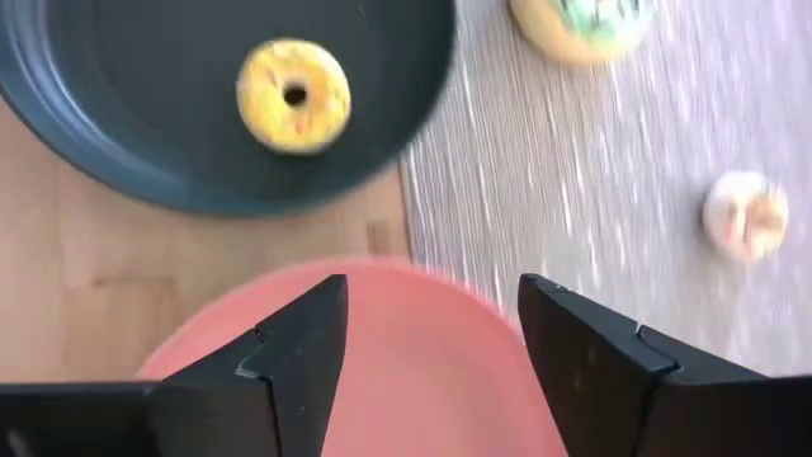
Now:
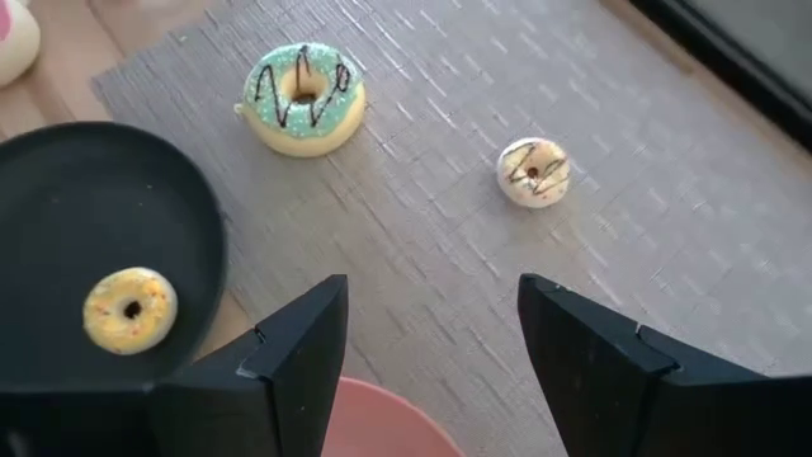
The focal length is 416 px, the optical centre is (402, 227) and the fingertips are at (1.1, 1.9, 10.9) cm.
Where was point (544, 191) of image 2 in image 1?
[756, 243]
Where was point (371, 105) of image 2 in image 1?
[629, 52]
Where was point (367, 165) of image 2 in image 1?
[591, 101]
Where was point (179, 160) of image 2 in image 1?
out of view
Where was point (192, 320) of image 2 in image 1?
[352, 153]
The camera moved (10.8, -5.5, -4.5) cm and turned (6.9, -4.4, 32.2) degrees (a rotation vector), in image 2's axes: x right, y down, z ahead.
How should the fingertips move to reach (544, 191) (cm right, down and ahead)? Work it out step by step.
In image 1: (756, 243)
Lens distortion: small
Without the rotation = (756, 243) rotated by (-6.9, 4.4, -32.2) degrees = (771, 82)
Disparity in x = 771 - 544 = 227 px
Pixels from centre = 771 - 402 = 369 px
Depth = (focal length · move right - pixels from centre · move ahead) / disparity = (416 · 10.8 - 369 · (-4.5)) / 227 = (4492.8 - (-1660.5)) / 227 = 6153.3 / 227 = 27.1 cm
Right of the camera = (x - centre x) · depth / focal length = (544 - 402) · 27.1 / 416 = 9.3 cm
Down from the camera = (y - centre y) · depth / focal length = (191 - 227) · 27.1 / 416 = -2.3 cm
From the fingertips = (right, down, depth) - fingertips = (9.3, -2.3, 27.1) - (1.1, 1.9, 10.9) = (8.2, -4.2, 16.2) cm
Would closing now pinch that exact spot? no
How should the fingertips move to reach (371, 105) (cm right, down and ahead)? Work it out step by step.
In image 1: (629, 52)
Lens distortion: small
Without the rotation = (629, 52) rotated by (-6.9, 4.4, -32.2) degrees = (542, 3)
Disparity in x = 542 - 371 = 171 px
Pixels from centre = 542 - 402 = 140 px
Depth = (focal length · move right - pixels from centre · move ahead) / disparity = (416 · 10.8 - 140 · (-4.5)) / 171 = (4492.8 - (-630)) / 171 = 5122.8 / 171 = 30.0 cm
Right of the camera = (x - centre x) · depth / focal length = (371 - 402) · 30.0 / 416 = -2.2 cm
Down from the camera = (y - centre y) · depth / focal length = (105 - 227) · 30.0 / 416 = -8.8 cm
From the fingertips = (right, down, depth) - fingertips = (-2.2, -8.8, 30.0) - (1.1, 1.9, 10.9) = (-3.3, -10.7, 19.1) cm
Would closing now pinch that exact spot? no
